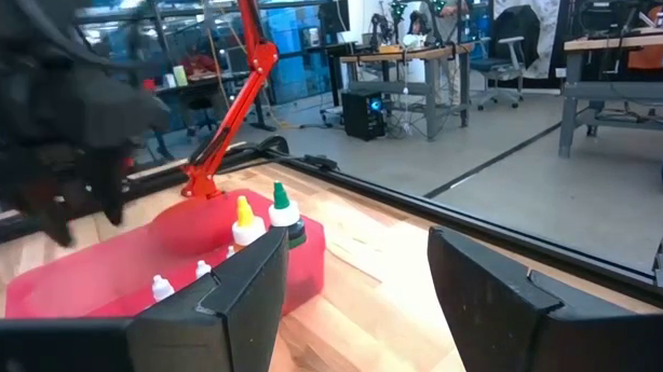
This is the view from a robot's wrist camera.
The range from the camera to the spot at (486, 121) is 3.68 m.
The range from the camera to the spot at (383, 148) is 3.28 m.
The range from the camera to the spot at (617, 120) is 2.56 m.
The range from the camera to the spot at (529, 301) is 0.06 m.
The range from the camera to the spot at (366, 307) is 0.33 m.
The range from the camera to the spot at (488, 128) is 3.44 m.
